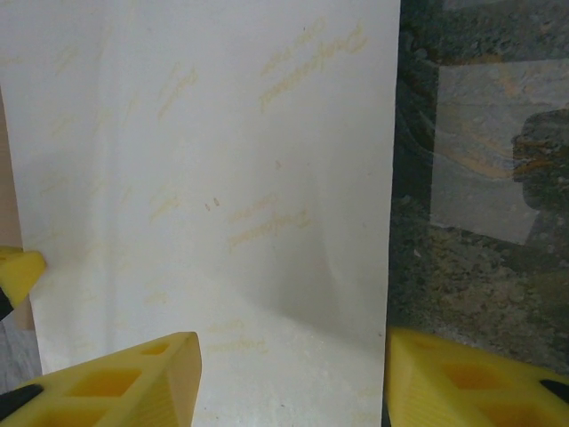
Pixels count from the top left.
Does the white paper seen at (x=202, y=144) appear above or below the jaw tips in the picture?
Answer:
Above
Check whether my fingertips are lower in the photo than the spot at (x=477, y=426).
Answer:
No
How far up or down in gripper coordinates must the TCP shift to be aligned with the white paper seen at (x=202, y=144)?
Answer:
0.033m up
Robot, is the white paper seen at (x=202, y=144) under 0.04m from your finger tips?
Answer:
No
